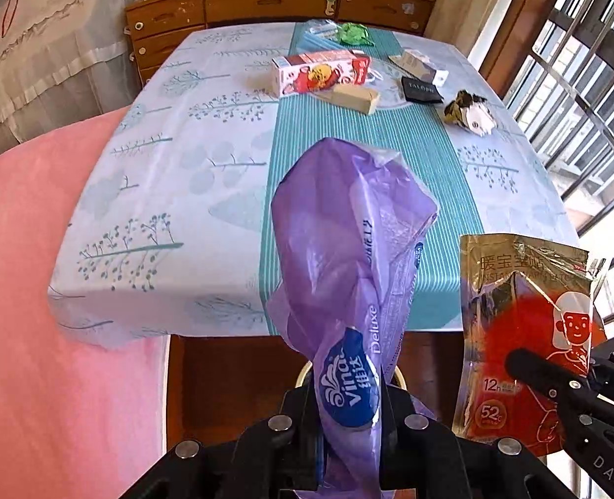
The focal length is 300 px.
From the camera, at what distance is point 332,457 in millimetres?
73

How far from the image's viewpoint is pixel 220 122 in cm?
35.3

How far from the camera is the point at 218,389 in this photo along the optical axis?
0.792 meters

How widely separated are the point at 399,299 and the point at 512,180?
14.02 inches

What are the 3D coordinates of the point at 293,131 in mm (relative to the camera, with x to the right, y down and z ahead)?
(-19, -141, 343)

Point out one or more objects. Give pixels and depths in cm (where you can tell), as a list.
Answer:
- crumpled purple tissue wrapper [351, 268]: 8.0 cm
- table [183, 188]: 29.5 cm
- tan box [356, 98]: 35.8 cm
- pink seat [10, 322]
- black packet [421, 90]: 41.1 cm

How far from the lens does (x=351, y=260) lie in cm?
8.1

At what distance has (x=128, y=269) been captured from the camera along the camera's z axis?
0.248 meters

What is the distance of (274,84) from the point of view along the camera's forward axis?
37.4 cm

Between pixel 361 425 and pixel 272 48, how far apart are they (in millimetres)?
604

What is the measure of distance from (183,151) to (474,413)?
1.237 feet

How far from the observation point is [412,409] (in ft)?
0.250

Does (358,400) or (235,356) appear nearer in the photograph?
(358,400)

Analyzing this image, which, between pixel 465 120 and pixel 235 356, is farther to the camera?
pixel 235 356

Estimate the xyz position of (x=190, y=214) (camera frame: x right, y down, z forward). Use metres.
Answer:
(-0.113, -0.036, 0.278)

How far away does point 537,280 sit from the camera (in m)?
0.145

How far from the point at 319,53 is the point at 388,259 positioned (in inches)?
15.68

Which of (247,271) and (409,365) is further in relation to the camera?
(409,365)
